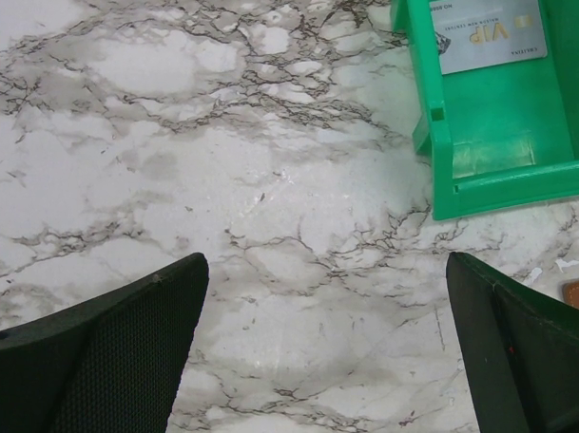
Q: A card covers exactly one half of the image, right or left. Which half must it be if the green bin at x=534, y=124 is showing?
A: left
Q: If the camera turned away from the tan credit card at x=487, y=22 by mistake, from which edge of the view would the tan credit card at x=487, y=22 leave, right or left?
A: right
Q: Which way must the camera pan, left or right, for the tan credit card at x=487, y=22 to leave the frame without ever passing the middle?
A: left
